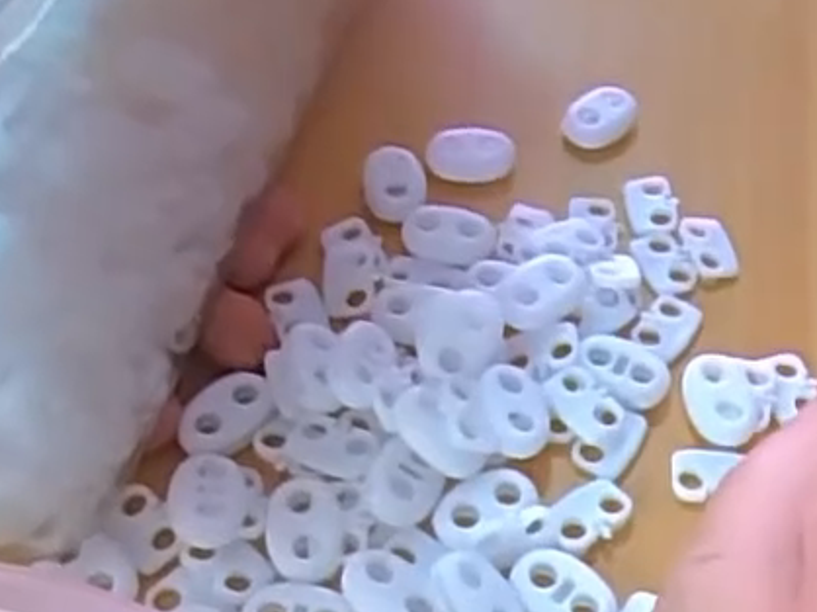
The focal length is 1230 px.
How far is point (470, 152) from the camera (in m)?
0.306
